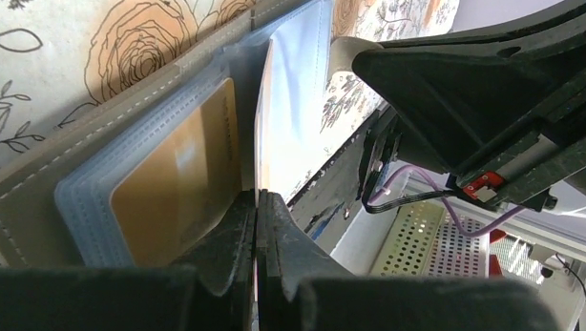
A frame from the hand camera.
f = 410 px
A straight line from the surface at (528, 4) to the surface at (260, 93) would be 24.6 in long.
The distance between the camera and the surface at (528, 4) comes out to 24.2 in.
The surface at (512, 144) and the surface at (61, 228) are 6.8 in apart.
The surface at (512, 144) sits 7.1 in from the camera.
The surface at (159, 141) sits 4.2 in from the camera.
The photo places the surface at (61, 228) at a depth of 3.7 in.
